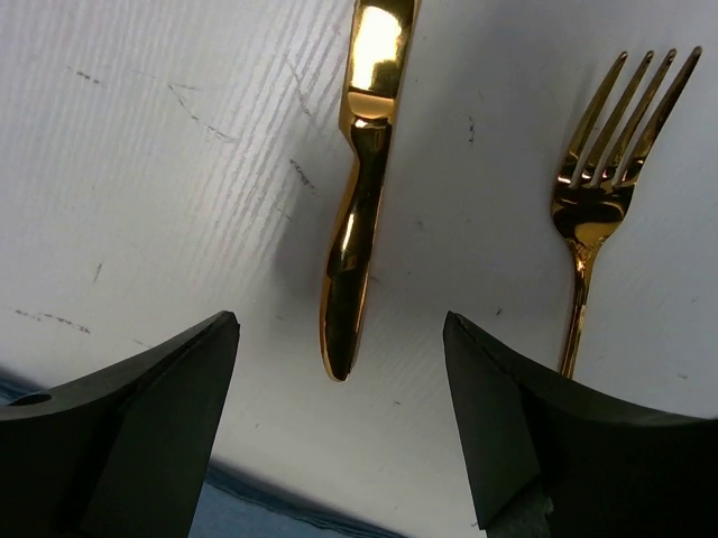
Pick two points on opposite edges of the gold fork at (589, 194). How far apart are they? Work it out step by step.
Actual span ≈ 2.7 cm
Edge pixels: (556, 181), (627, 210)
Span in the image = √((627 - 556)² + (210 - 181)²) = 77 px
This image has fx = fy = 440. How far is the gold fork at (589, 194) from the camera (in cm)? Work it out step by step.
Distance = focal length × actual span / span in the image = 440 × 2.7 / 77 = 15.4 cm
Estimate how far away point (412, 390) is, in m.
0.193
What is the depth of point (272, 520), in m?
0.226
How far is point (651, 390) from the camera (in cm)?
18.4
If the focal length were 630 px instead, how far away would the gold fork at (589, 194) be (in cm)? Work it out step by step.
Distance = focal length × actual span / span in the image = 630 × 2.7 / 77 = 22.1 cm
